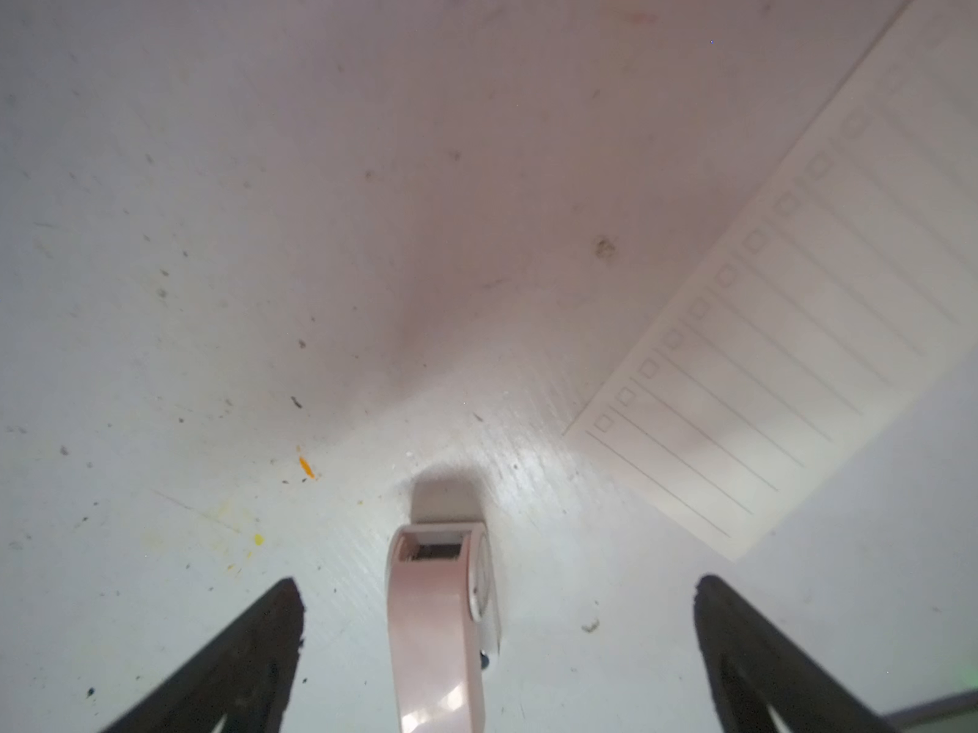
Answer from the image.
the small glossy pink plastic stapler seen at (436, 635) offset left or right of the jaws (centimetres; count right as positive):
-2.0
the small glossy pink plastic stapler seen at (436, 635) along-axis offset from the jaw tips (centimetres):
1.2
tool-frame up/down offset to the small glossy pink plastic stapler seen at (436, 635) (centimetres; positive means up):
-3.2
